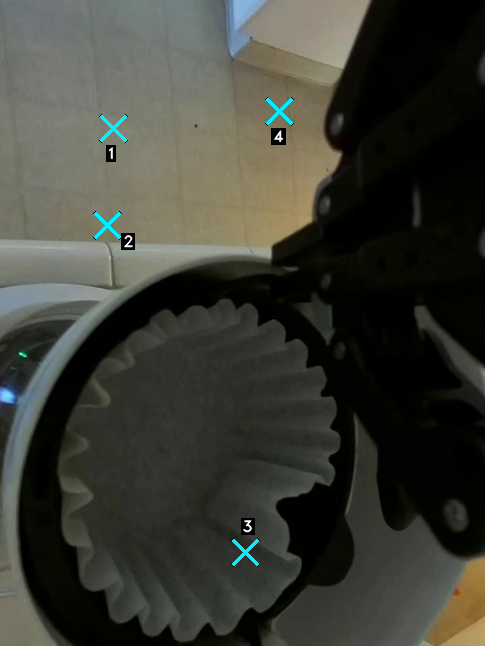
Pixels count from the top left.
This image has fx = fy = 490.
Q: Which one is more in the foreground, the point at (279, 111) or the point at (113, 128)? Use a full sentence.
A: Weighing the point at (279, 111) against the point at (113, 128) for camera distance, the nearer is the point at (113, 128).
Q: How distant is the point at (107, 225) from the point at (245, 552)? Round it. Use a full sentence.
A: Taking depth into account, the point at (245, 552) and the point at (107, 225) are 52 in apart.
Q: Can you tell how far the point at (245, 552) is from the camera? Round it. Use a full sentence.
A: The range from the camera to the point at (245, 552) is 8 in.
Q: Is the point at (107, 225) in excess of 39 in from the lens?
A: Yes.
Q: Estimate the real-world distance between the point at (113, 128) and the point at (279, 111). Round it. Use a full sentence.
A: Going straight from the point at (113, 128) to the point at (279, 111) covers 24 in.
